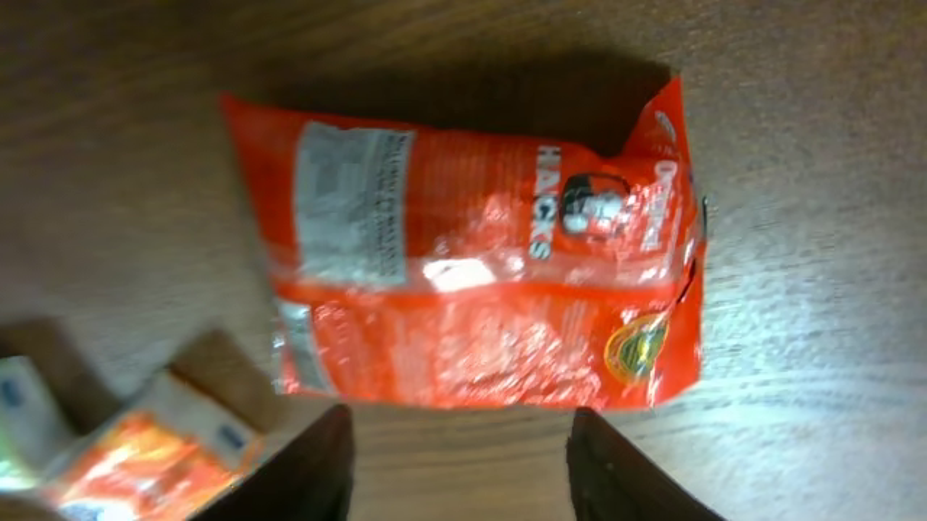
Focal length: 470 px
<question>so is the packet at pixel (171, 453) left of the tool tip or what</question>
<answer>yep</answer>
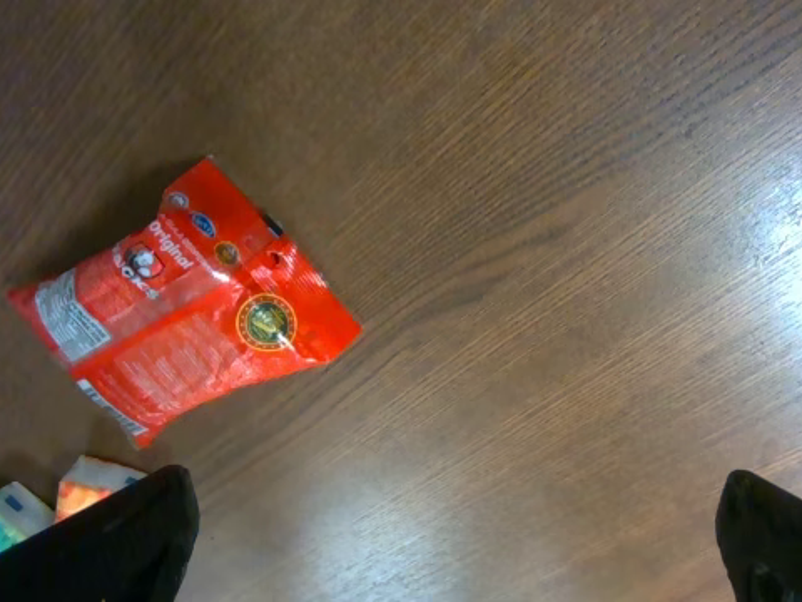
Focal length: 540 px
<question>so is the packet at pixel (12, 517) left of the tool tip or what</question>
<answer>yep</answer>
